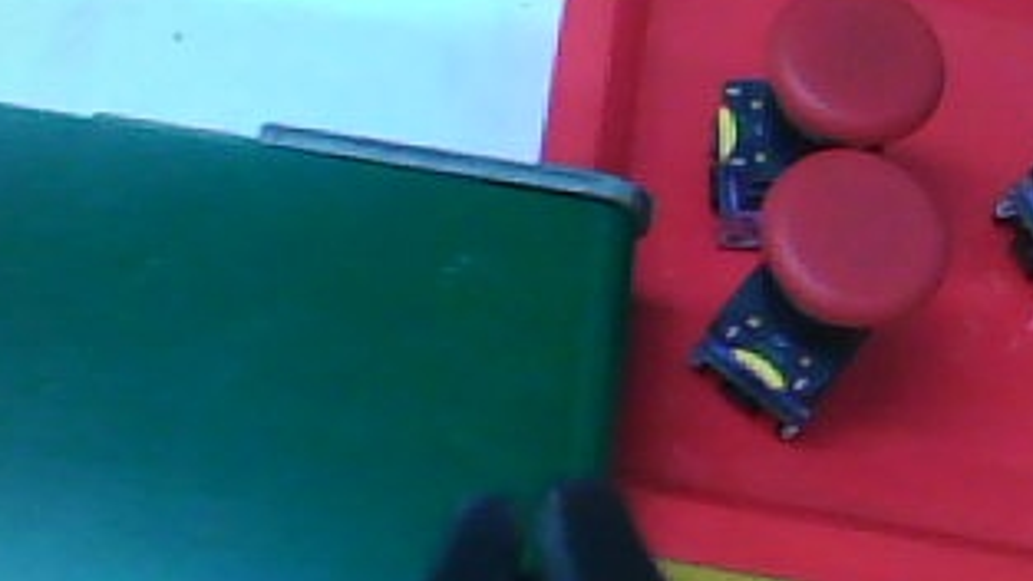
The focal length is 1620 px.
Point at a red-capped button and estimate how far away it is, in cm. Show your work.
Position in the image: (853, 51)
Endpoints: (770, 66), (942, 66)
Size in pixels = 942 − 770 = 172 px
Physical size ≈ 3.6 cm
Distance = focal length × physical size ÷ size in pixels = 1620 × 3.6 ÷ 172 = 33.9 cm
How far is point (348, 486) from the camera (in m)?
0.295
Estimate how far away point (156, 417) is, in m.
0.296
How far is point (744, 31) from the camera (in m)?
0.422
